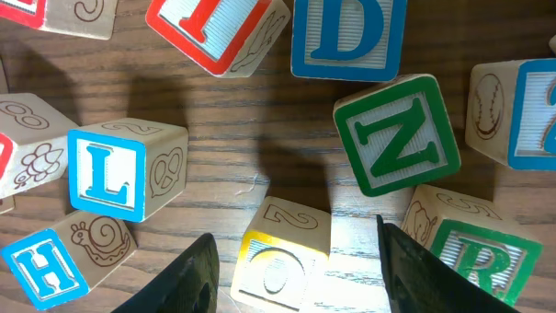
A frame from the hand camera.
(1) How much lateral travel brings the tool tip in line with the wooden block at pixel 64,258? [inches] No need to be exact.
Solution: Left by 3 inches.
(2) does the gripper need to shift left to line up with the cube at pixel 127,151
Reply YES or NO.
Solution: YES.
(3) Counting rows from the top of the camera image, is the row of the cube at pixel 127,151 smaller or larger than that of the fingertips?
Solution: Smaller.
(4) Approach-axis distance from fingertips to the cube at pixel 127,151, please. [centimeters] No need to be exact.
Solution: 2 centimeters.
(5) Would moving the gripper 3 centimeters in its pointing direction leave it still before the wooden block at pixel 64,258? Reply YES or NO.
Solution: NO.
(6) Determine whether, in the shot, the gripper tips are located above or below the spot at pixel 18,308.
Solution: Above.
